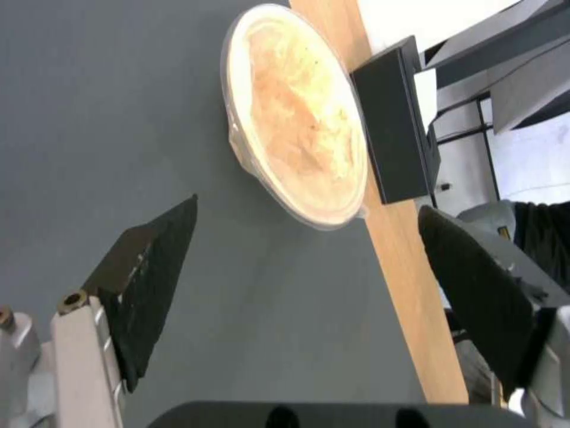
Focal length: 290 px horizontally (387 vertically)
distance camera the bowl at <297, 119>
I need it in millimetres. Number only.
312

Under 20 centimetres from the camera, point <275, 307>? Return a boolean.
false

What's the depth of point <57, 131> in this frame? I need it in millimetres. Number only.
180

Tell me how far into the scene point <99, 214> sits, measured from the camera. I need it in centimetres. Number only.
19.3

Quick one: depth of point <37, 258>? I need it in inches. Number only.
6.6

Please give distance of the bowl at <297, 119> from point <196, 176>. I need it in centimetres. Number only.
11.9

